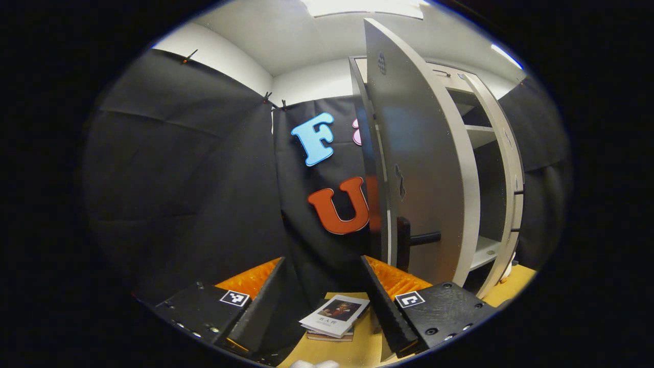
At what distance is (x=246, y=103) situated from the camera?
0.660 meters

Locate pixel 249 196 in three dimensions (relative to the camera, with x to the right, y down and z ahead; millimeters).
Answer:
(-364, 48, 682)

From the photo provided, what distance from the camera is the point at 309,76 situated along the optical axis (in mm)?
1267

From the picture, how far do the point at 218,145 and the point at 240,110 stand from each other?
0.252m

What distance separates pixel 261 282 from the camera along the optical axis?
90mm

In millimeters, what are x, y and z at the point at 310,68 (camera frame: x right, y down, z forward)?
(-206, -1377, 1267)

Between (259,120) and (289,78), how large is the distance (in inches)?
38.98

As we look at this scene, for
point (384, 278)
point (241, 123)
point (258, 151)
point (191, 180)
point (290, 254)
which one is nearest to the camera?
point (384, 278)

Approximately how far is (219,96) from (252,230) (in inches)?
27.91

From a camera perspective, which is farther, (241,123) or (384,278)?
(241,123)

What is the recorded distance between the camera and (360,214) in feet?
2.873

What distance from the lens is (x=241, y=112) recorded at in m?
0.642

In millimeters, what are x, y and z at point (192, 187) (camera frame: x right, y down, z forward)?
(-481, 3, 426)

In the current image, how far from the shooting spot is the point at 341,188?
89.3cm

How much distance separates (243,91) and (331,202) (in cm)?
84.1

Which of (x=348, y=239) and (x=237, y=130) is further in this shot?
(x=348, y=239)

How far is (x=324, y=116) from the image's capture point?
892mm

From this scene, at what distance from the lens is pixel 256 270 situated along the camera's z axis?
4.20 inches

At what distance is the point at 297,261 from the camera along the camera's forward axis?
0.913m

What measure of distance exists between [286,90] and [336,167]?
3.668ft

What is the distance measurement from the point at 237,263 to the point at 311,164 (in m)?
0.687

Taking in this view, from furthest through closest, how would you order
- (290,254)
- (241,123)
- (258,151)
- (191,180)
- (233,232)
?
(290,254) > (258,151) > (241,123) > (233,232) > (191,180)

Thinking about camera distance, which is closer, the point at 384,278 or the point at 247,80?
the point at 384,278
